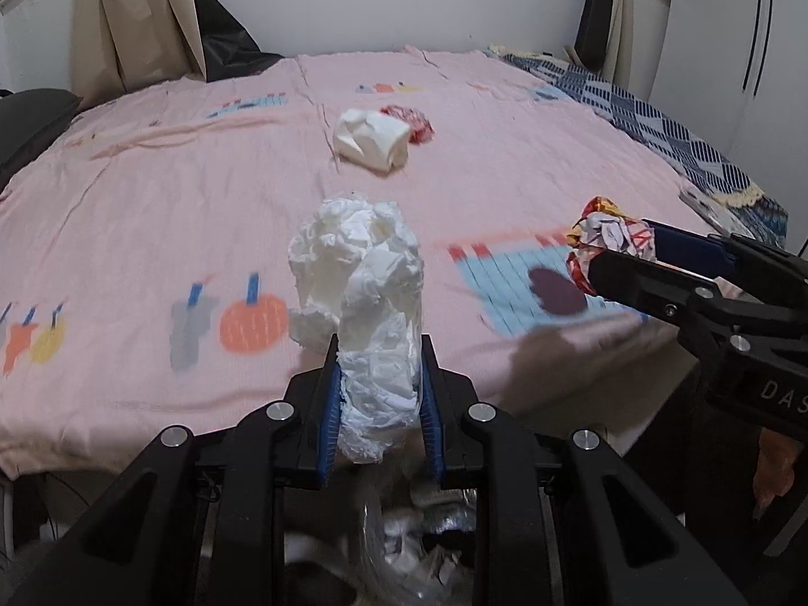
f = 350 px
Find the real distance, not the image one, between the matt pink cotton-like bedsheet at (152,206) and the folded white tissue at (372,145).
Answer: 236mm
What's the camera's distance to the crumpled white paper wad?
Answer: 101mm
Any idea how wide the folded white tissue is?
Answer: 81mm
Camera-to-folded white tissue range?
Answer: 327mm
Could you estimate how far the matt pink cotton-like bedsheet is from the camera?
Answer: 308mm
